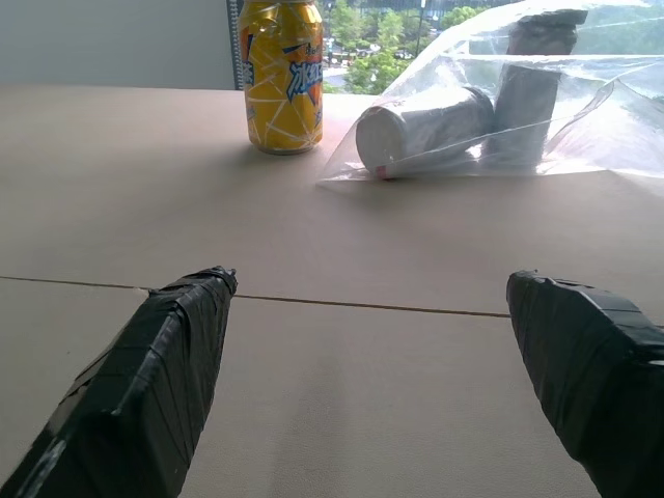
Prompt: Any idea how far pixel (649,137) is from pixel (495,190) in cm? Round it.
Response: 12

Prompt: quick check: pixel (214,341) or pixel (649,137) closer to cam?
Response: pixel (214,341)

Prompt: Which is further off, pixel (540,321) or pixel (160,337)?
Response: pixel (540,321)

